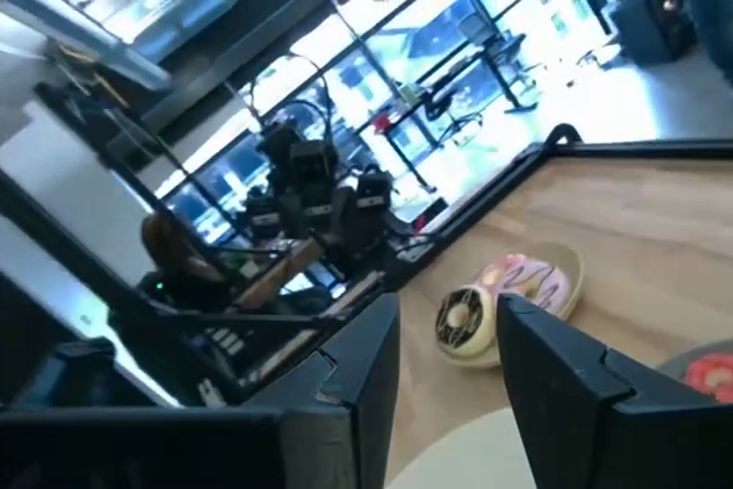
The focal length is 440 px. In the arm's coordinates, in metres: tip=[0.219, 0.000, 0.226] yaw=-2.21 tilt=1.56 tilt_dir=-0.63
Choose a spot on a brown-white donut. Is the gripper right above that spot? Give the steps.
Brown-white donut: at (462, 322)
Going straight down, the gripper lands: below the picture
Offset right in the picture ~ -0.103 m
Offset up in the picture ~ 0.346 m
Picture right, in the arm's axes = (cos(yaw), sin(yaw)) = (cos(-2.21), sin(-2.21)) = (-0.597, -0.803)
Picture up, in the arm's axes = (-sin(yaw), cos(yaw)) = (0.803, -0.597)
Move = offset right * picture right + offset up * picture up = -0.103 * (-0.597, -0.803) + 0.346 * (0.803, -0.597) = (0.339, -0.124) m
Target = tip + move = (0.219, 0.000) + (0.339, -0.124) = (0.558, -0.124) m
Distance to move = sqrt(0.339**2 + (-0.124)**2) = 0.361 m
Lined up (within 0.02 m)? 0.361 >= 0.02, so no
